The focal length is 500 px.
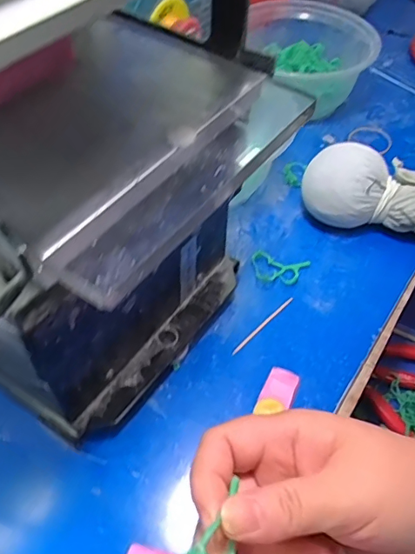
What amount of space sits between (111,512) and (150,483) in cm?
2.4

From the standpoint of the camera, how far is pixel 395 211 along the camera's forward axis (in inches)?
14.04

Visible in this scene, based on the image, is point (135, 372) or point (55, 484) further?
point (135, 372)

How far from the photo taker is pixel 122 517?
25.2cm

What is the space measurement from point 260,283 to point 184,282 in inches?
2.69

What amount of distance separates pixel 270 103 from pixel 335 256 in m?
0.17

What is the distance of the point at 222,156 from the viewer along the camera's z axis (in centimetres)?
18.9

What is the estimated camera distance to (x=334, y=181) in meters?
0.35

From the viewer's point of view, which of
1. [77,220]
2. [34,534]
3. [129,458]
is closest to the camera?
[77,220]

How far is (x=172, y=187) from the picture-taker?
0.18m

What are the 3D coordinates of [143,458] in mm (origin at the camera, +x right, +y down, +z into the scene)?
(-35, 99, 269)

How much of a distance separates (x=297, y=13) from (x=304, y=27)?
13 mm

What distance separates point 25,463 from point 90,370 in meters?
0.07

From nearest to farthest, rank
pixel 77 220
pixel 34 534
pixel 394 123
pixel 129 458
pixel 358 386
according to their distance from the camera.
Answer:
pixel 77 220, pixel 34 534, pixel 129 458, pixel 358 386, pixel 394 123

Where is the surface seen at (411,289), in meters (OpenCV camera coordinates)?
(0.146, 0.009, 0.355)

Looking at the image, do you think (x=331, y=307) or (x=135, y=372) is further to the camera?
(x=331, y=307)

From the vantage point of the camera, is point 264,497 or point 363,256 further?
point 363,256

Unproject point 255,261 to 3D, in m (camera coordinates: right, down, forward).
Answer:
(0.034, -0.011, 0.357)

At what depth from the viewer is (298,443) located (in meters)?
0.20

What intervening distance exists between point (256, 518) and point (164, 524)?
0.308ft

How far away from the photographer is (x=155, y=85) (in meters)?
0.22

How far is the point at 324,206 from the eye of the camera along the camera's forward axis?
357 millimetres

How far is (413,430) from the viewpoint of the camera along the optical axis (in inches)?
16.61
